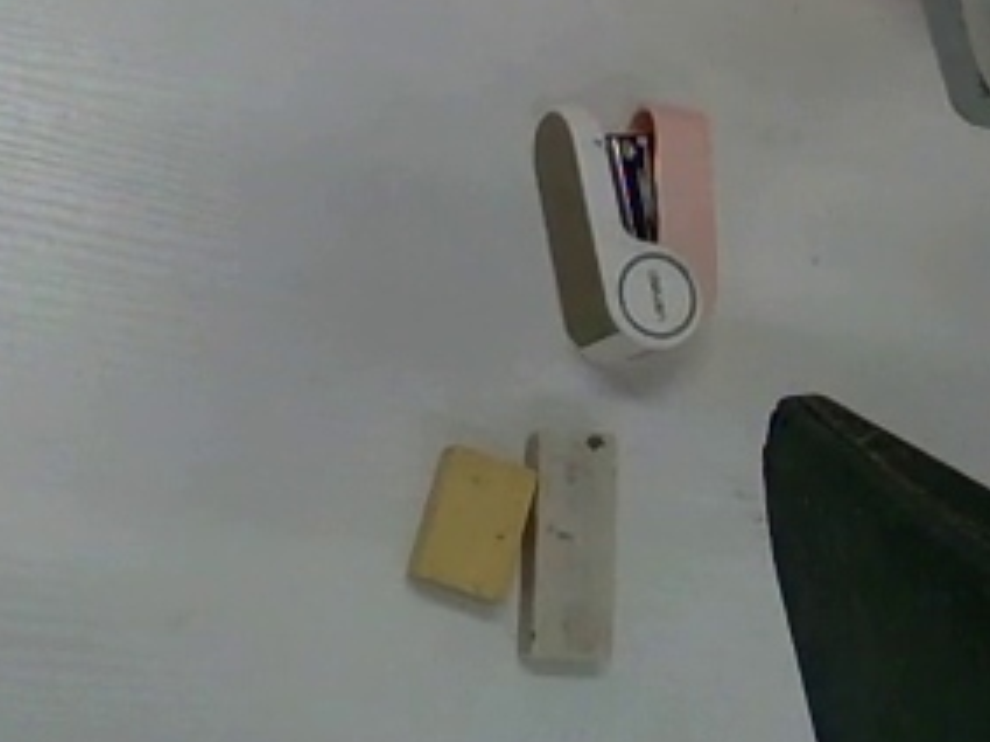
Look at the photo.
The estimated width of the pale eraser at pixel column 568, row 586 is 21 millimeters.
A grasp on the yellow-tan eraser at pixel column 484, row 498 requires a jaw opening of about 24 millimeters.
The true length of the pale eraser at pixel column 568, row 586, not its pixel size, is 55 millimeters.
